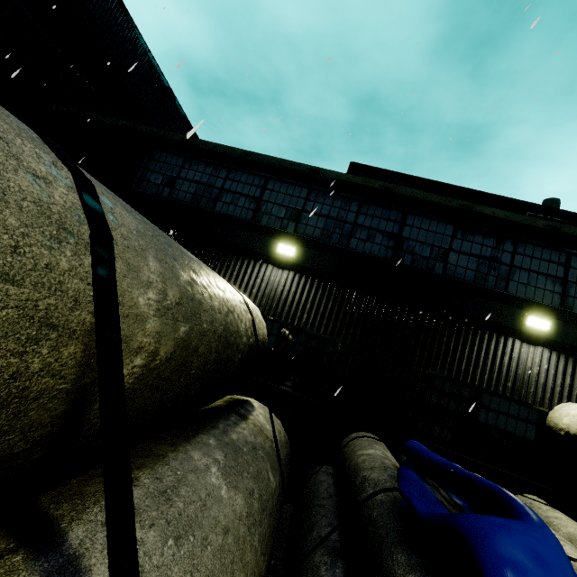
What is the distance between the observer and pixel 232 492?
2.42 meters

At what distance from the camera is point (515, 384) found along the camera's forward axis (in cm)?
632

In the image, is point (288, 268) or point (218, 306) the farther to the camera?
point (288, 268)

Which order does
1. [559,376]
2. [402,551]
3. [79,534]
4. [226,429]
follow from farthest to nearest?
[559,376]
[226,429]
[402,551]
[79,534]

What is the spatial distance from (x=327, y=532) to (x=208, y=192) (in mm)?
7998

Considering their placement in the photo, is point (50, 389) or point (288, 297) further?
point (288, 297)

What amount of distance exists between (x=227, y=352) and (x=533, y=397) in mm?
6906

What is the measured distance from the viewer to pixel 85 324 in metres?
1.20

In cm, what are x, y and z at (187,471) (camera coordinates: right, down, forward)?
(-79, 143, 224)

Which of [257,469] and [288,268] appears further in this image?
[288,268]

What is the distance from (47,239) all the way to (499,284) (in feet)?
27.5

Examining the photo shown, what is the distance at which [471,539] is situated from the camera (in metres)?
2.06

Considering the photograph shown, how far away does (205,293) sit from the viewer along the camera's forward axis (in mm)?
2559

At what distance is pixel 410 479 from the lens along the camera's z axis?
12.0ft

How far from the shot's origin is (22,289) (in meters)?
0.93

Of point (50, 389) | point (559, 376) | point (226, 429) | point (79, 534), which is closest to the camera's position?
point (50, 389)

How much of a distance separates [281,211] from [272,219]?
0.34 m

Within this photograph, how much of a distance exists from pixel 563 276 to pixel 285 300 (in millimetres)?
6623

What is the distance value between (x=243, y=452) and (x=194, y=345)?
5.28 feet

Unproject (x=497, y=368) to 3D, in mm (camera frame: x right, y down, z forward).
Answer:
(4646, 1776, 6422)

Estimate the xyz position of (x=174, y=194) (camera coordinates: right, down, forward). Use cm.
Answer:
(-332, -274, 840)

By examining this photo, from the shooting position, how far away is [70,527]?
1383mm

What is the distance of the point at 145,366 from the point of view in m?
1.66
